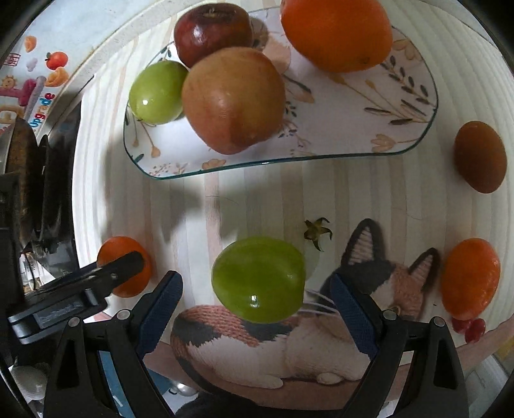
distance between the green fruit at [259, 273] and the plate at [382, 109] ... 14.0 centimetres
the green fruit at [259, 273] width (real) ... 5.4 centimetres
